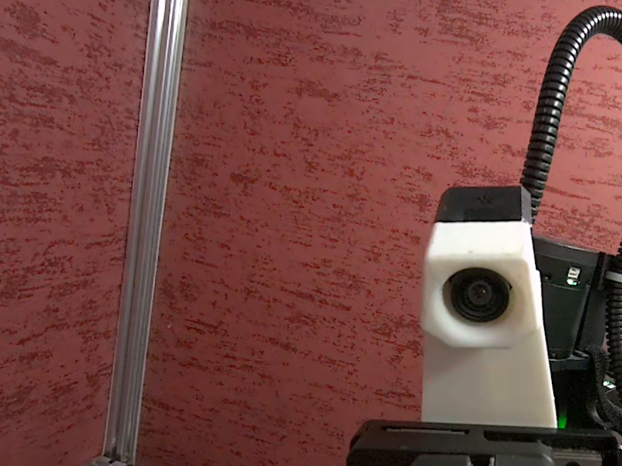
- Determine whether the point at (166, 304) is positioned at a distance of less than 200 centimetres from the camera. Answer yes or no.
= Yes
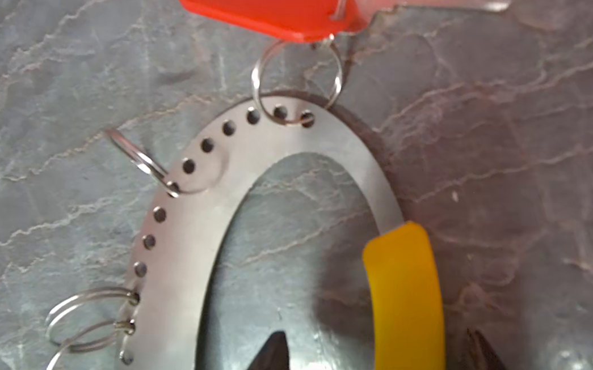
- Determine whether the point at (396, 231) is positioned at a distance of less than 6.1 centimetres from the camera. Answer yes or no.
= No
